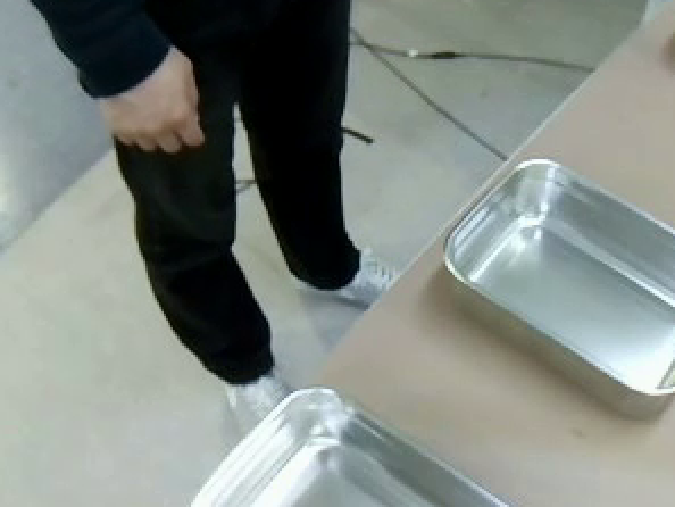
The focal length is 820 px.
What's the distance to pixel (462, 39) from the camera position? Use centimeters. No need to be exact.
Around 208 centimeters

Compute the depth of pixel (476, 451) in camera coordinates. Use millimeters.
Around 512 millimeters

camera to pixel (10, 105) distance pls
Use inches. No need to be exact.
Around 82 inches

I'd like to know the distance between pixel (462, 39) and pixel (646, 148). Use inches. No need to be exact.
Around 59 inches

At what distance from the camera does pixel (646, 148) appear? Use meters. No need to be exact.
Around 0.66 meters

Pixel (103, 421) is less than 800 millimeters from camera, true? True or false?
False

